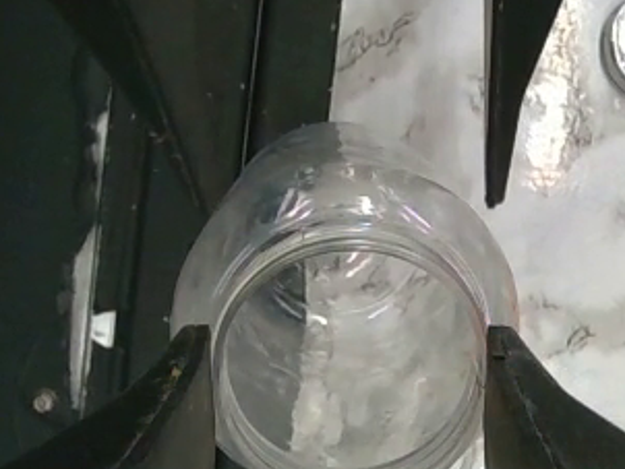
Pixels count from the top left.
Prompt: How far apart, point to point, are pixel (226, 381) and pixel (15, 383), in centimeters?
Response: The distance separating pixel (226, 381) and pixel (15, 383) is roughly 27.0 centimetres.

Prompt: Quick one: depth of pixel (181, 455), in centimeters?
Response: Along the camera's viewing axis, pixel (181, 455) is 10.7 centimetres out.

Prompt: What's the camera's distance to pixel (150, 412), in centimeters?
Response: Seen from the camera, pixel (150, 412) lies at a depth of 10.5 centimetres.

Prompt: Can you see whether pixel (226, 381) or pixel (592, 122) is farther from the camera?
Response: Of pixel (226, 381) and pixel (592, 122), the more remote from the camera is pixel (592, 122).

